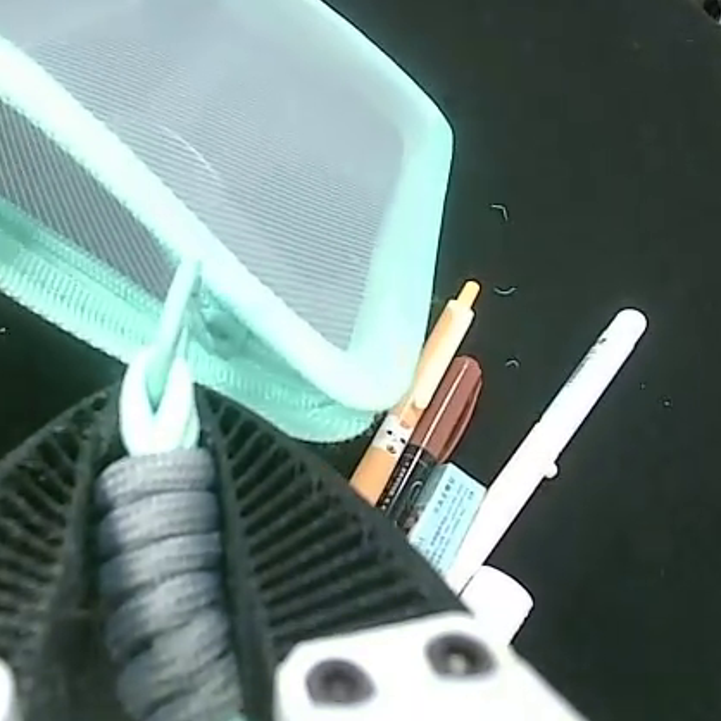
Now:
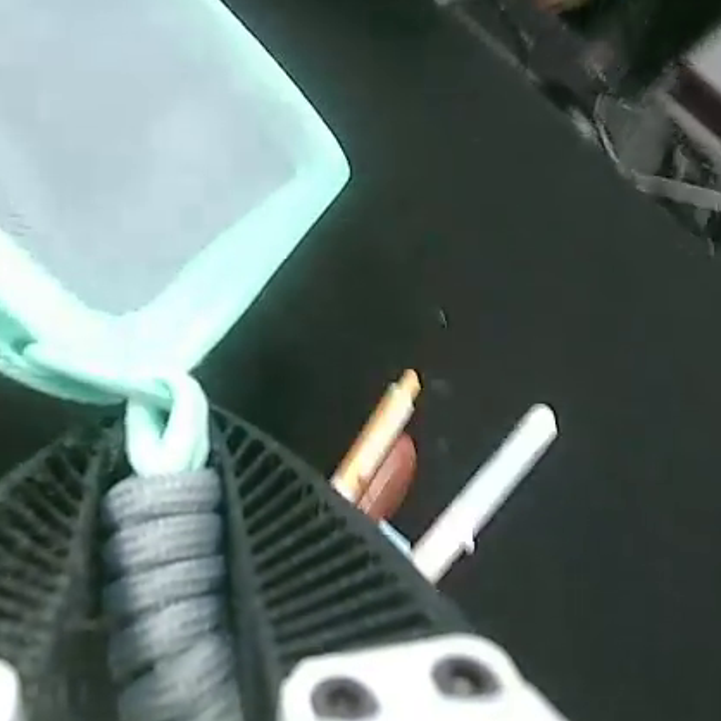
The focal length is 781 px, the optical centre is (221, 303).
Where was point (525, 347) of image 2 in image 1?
[607, 241]
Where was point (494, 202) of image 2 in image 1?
[563, 68]
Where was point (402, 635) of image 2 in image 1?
on the gripper
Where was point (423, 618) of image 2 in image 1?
on the gripper
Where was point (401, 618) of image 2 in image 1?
on the gripper
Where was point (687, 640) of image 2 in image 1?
out of view
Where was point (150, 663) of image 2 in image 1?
moved
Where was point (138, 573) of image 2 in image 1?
moved
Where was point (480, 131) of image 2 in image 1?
out of view
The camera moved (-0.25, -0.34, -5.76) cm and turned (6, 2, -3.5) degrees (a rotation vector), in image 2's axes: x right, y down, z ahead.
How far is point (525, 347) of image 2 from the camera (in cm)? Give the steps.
Match in image 1: (607, 241)
Lens distortion: small
Corrected for the turn = (607, 241) rotated by (-6, -2, 3.5) degrees = (574, 346)
Shift in x = 574 − 525 = 49 px
Pixels from centre = 574 − 221 = 353 px
Depth = (focal length × move right − pixels from centre × move ahead) ÷ shift = (781 × (-0.25) − 353 × (-5.76)) ÷ 49 = (-195.25 − (-2033.28)) ÷ 49 = 1838.03 ÷ 49 = 37.5 cm
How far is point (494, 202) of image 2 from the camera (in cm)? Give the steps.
Match in image 1: (563, 68)
Lens distortion: small
Corrected for the turn = (563, 68) rotated by (-6, -2, 3.5) degrees = (534, 177)
Shift in x = 534 − 494 = 40 px
Pixels from centre = 534 − 221 = 313 px
Depth = (focal length × move right − pixels from centre × move ahead) ÷ shift = (781 × (-0.25) − 313 × (-5.76)) ÷ 40 = (-195.25 − (-1802.88)) ÷ 40 = 1607.63 ÷ 40 = 40.2 cm
